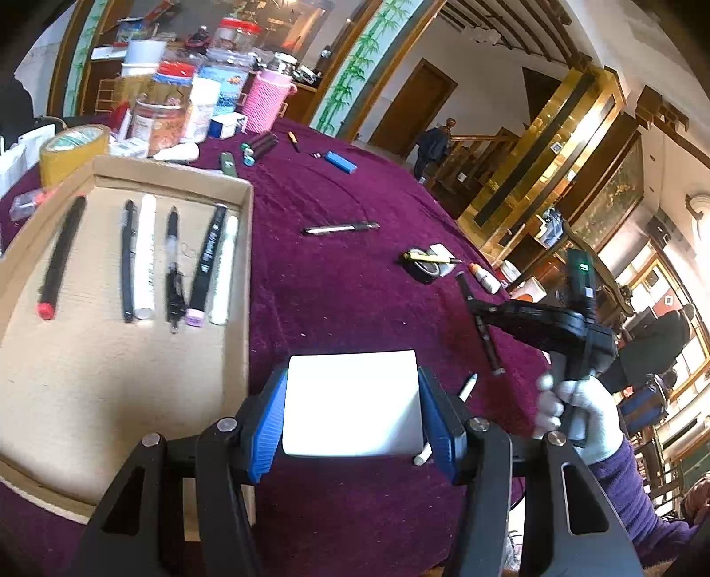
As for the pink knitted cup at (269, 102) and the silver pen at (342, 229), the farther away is the pink knitted cup.
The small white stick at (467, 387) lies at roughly 26 cm from the camera.
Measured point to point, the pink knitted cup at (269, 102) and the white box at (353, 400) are 57 cm apart.
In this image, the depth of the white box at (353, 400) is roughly 11 cm.
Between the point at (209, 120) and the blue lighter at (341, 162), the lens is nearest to the point at (209, 120).
